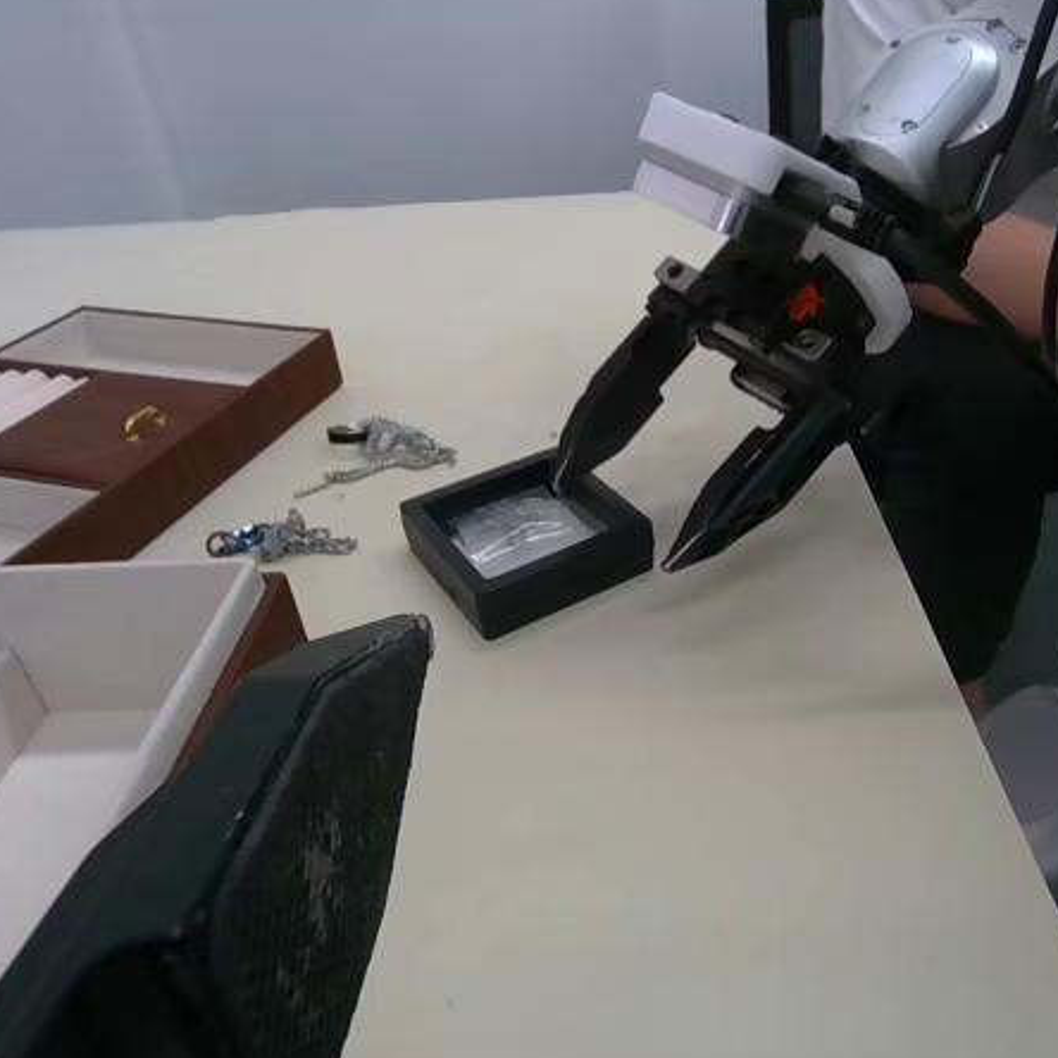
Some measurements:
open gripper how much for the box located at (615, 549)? about 71 mm
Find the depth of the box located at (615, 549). about 324 mm
